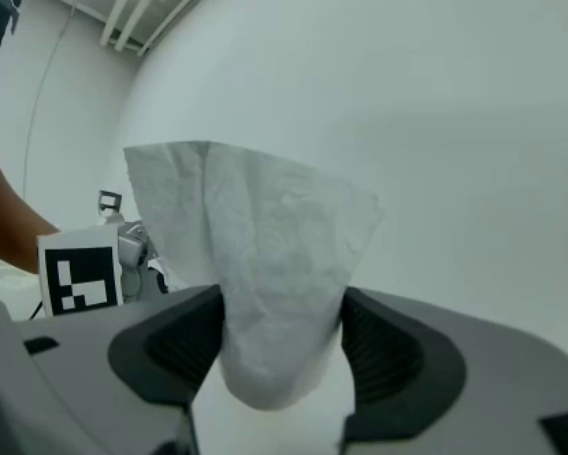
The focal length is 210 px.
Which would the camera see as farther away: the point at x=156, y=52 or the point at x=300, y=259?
The point at x=156, y=52

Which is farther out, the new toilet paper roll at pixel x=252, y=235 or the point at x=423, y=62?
The point at x=423, y=62

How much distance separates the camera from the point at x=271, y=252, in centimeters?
9.9 centimeters

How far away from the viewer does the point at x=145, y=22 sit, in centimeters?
110.7 centimeters

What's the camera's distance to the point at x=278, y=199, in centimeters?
9.4 centimeters

